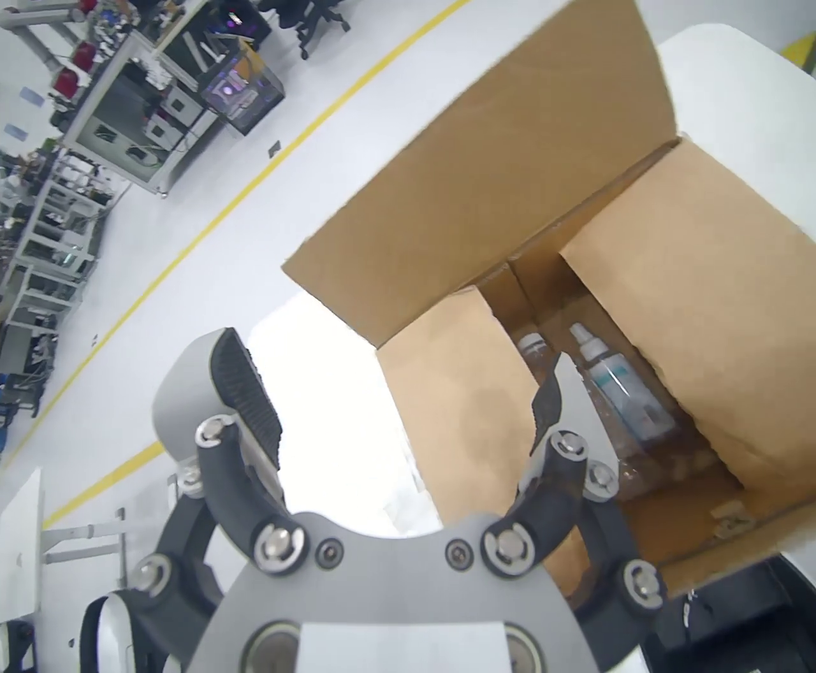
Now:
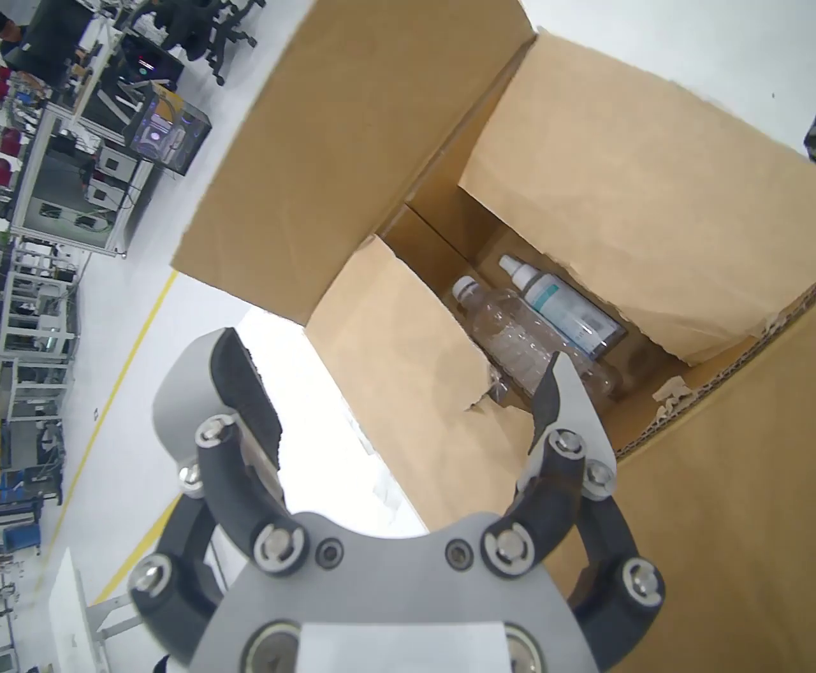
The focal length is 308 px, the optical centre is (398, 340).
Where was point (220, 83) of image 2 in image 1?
[304, 57]
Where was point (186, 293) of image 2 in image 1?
[218, 249]
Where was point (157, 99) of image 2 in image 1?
[239, 56]
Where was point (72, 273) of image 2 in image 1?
[108, 197]
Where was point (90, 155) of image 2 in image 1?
[158, 91]
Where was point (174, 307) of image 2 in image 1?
[201, 259]
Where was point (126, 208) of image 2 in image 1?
[179, 151]
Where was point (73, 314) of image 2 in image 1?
[98, 237]
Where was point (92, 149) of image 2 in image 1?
[161, 85]
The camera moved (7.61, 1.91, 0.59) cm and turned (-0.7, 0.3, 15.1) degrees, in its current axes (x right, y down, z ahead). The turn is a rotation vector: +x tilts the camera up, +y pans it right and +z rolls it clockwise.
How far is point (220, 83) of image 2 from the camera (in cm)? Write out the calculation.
Same point in image 1: (304, 57)
Lens distortion: too large to triangulate
Depth ~ 219.4 cm
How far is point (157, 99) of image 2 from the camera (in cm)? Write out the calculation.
Same point in image 1: (239, 56)
Lens distortion: too large to triangulate
Depth ~ 197.1 cm
